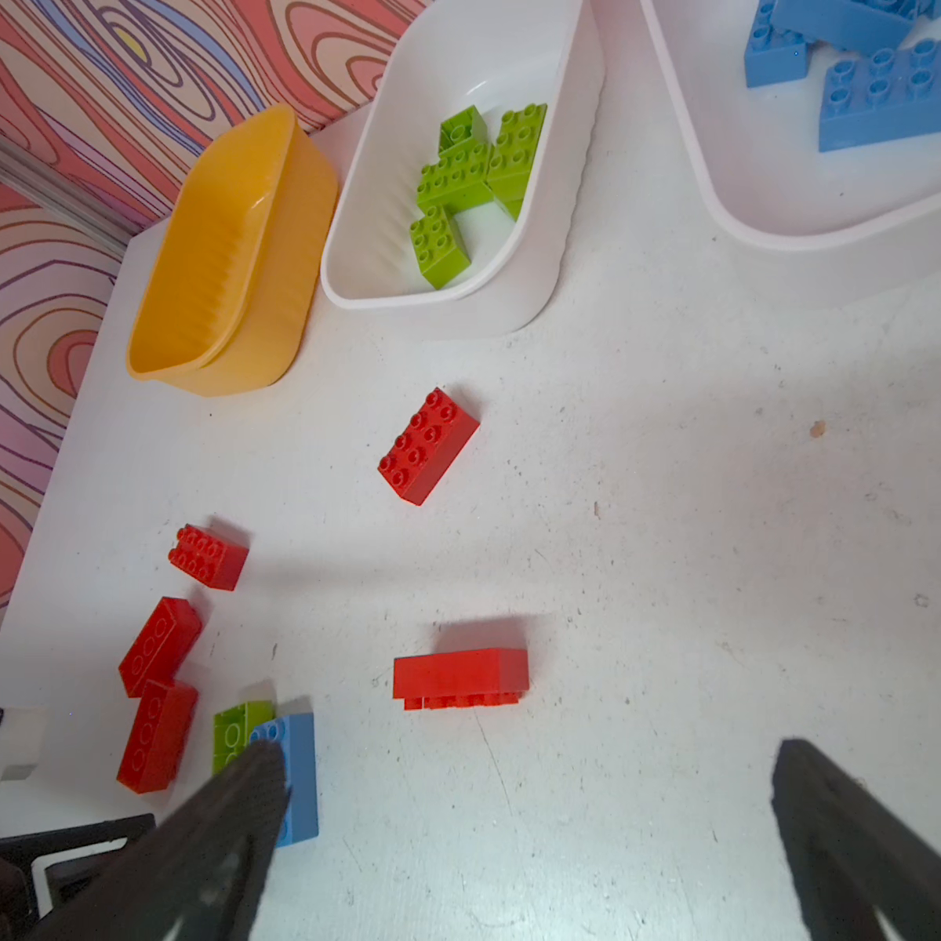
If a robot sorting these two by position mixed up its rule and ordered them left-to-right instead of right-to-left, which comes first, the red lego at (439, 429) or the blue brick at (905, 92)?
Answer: the red lego
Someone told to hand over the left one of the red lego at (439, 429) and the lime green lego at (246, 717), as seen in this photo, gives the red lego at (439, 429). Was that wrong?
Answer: yes
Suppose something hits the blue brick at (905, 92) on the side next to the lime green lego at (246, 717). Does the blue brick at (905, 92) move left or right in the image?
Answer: right
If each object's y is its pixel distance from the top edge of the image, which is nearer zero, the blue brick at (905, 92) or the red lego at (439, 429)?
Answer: the blue brick
